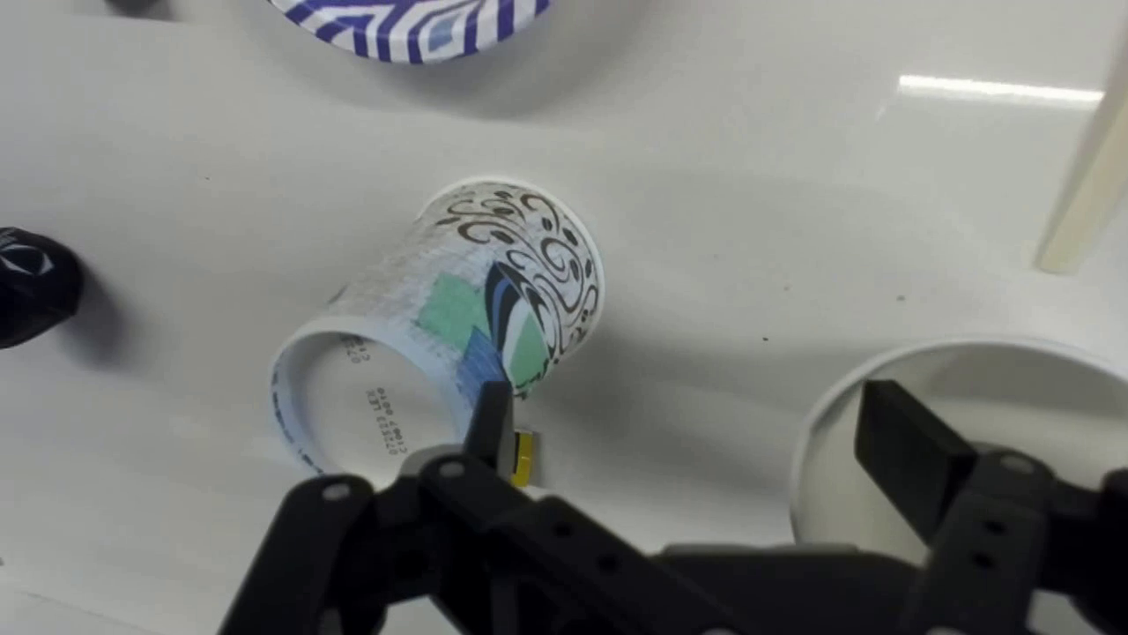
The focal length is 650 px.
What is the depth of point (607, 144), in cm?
24.2
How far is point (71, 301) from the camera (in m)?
0.340
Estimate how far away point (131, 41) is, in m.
0.277
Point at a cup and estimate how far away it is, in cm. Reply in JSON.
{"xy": [476, 307], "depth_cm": 19.1}
